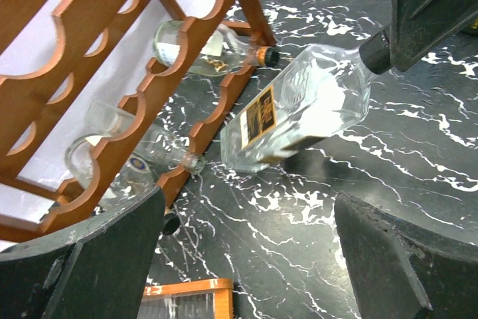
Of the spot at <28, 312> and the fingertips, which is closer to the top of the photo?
the fingertips
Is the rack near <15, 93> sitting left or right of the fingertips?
left
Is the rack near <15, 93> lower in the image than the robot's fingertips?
no
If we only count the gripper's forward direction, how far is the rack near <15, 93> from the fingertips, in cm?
12.0
